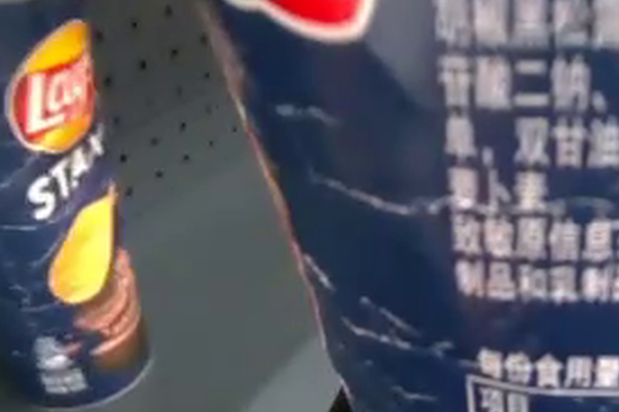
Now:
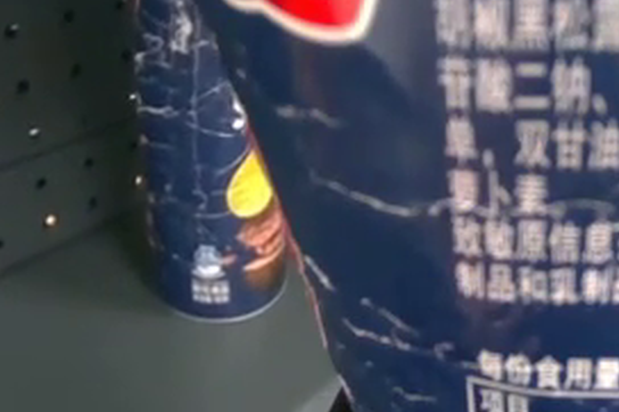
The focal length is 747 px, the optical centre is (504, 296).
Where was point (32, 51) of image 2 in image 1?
out of view
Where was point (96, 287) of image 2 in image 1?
out of view
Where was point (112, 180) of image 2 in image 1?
out of view
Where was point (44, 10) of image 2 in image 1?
out of view
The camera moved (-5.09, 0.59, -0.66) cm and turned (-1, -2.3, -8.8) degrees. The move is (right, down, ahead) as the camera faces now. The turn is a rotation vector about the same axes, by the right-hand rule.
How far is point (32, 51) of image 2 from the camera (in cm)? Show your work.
Match in image 1: out of view, so can't triangulate
Estimated depth ≈ 30.7 cm
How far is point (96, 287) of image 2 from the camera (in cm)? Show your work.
Match in image 1: out of view, so can't triangulate
Estimated depth ≈ 36.0 cm
